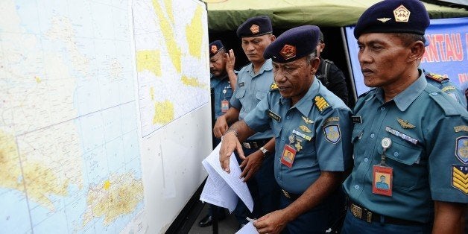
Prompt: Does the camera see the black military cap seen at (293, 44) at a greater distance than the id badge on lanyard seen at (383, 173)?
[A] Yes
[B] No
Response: A

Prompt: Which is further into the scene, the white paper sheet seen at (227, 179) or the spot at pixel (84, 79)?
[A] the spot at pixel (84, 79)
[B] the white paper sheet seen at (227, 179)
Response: B

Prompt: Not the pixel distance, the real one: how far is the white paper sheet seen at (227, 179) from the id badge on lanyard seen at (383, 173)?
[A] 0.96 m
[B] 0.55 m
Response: B

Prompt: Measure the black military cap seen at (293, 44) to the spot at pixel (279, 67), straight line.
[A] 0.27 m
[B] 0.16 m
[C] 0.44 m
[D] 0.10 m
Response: D

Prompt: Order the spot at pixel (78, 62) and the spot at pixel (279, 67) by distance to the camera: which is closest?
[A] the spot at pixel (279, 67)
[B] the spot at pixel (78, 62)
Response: B

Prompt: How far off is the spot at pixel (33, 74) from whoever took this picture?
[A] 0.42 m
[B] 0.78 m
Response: B

